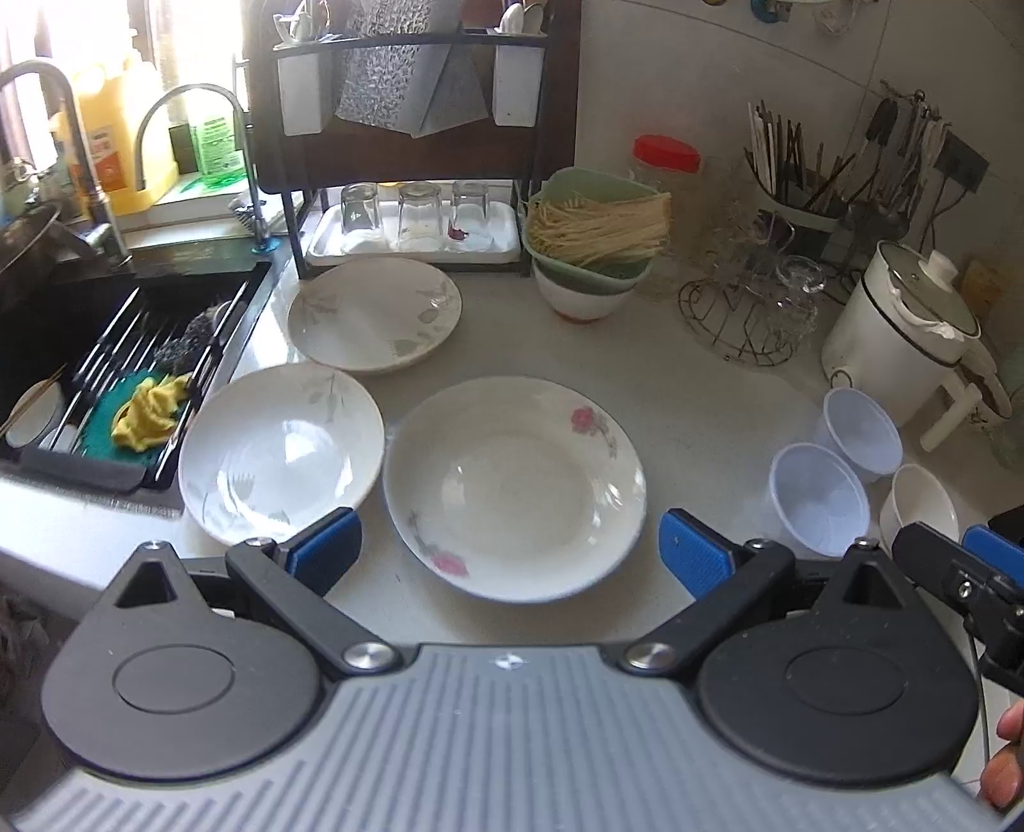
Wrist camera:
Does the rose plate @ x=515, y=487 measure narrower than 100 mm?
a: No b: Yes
a
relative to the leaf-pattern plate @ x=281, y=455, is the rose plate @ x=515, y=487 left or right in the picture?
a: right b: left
a
